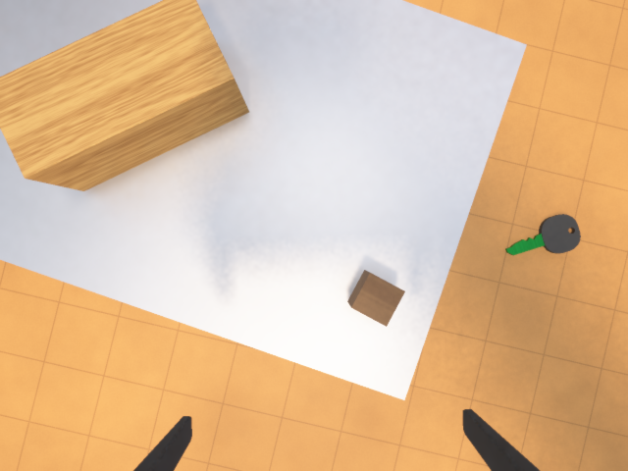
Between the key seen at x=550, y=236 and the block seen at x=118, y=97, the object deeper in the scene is the key.
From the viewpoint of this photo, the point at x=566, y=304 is 25 cm away.
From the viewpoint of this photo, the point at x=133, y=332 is 24 cm away.
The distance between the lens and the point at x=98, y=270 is 24 cm.
